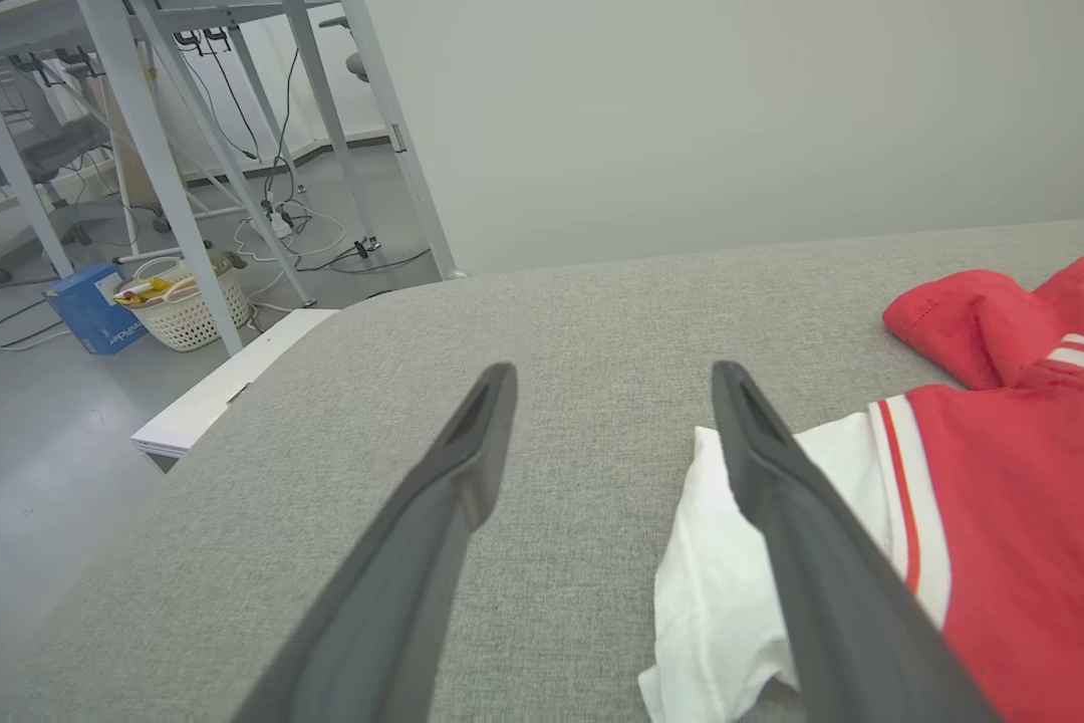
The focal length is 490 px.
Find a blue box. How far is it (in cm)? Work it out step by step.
Location: (88, 310)
Edge pixels: (77, 271), (116, 352)
Apparent span = √((116 - 77)² + (352 - 271)²) = 90 px
Actual span ≈ 21.9 cm
Distance from the camera = focal length · actual span / apparent span = 490 · 21.9 / 90 = 119.2 cm
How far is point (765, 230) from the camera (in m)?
0.64
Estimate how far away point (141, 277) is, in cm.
126.4
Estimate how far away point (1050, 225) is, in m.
0.38
